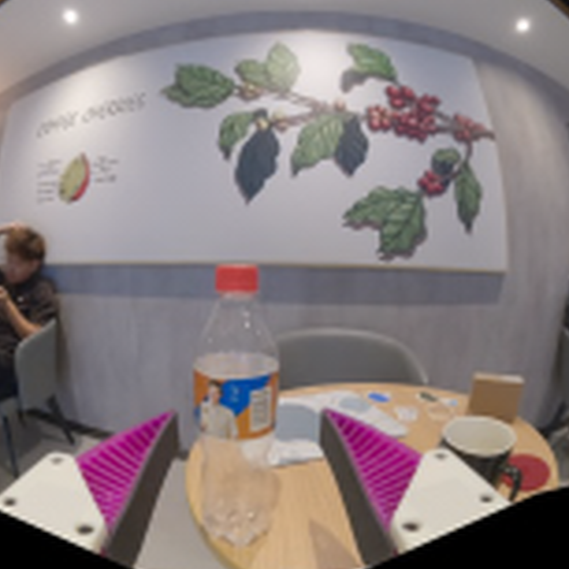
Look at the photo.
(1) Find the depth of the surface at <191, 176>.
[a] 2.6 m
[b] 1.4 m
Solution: b
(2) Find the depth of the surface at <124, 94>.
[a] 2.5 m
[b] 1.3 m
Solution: b
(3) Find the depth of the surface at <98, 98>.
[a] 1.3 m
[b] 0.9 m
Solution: a
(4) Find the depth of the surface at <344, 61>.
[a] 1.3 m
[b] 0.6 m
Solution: a
